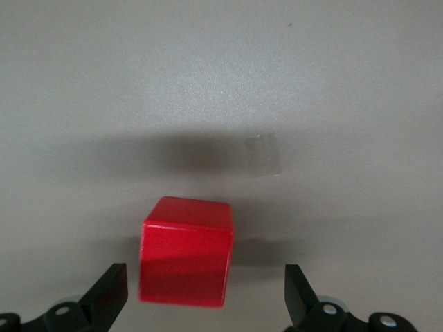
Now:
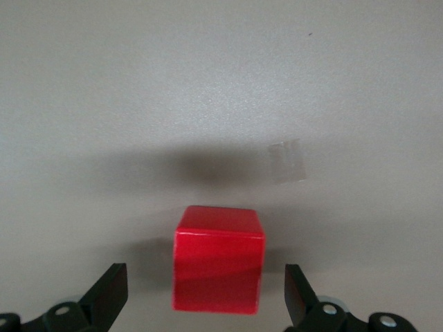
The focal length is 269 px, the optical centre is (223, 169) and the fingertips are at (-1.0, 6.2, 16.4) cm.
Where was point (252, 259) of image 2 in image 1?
[219, 253]
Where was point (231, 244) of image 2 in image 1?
[199, 238]
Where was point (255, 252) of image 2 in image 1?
[222, 247]
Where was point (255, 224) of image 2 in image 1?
[226, 218]
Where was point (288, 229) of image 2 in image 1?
[262, 224]
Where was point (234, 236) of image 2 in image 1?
[202, 231]
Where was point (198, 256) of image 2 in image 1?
[165, 249]
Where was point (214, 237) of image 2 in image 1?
[182, 231]
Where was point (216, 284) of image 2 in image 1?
[182, 278]
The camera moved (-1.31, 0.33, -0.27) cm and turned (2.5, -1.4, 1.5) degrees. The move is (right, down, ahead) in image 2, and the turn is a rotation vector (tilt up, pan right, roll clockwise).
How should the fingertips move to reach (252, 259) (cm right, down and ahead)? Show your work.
Match in image 1: (219, 253)
Lens distortion: small
With the camera's turn undone = (219, 253) rotated by (-2.5, 1.4, -1.5) degrees = (228, 266)
Parallax in x = 228 - 252 = -24 px
Pixels from centre = 228 - 223 = 5 px
Depth = (focal length * move right - pixels from centre * move ahead) / parallax = (269 * (-1.31) - 5 * (-0.27)) / (-24) = (-352.39 - (-1.35)) / (-24) = -351.04 / (-24) = 14.6 cm
Right of the camera = (x - centre x) * depth / focal length = (252 - 223) * 14.6 / 269 = 1.6 cm
Down from the camera = (y - centre y) * depth / focal length = (259 - 169) * 14.6 / 269 = 4.9 cm
From the fingertips = (right, down, depth) - fingertips = (1.6, 4.9, 14.6) - (-1.0, 6.2, 16.4) = (2.6, -1.3, -1.8) cm
Is that point where the fingertips would close? maybe
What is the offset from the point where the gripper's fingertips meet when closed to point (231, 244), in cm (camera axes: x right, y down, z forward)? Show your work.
Match in image 1: (199, 238)
Lens distortion: small
With the camera's turn undone = (199, 238) rotated by (-2.5, 1.4, -1.5) degrees = (207, 251)
Parallax in x = 207 - 231 = -24 px
Pixels from centre = 207 - 223 = -16 px
Depth = (focal length * move right - pixels from centre * move ahead) / parallax = (269 * (-1.31) - (-16) * (-0.27)) / (-24) = (-352.39 - 4.32) / (-24) = -356.71 / (-24) = 14.9 cm
Right of the camera = (x - centre x) * depth / focal length = (231 - 223) * 14.9 / 269 = 0.4 cm
Down from the camera = (y - centre y) * depth / focal length = (244 - 169) * 14.9 / 269 = 4.2 cm
From the fingertips = (right, down, depth) - fingertips = (0.4, 4.2, 14.9) - (-1.0, 6.2, 16.4) = (1.4, -2.0, -1.5) cm
Is that point where the fingertips would close? no
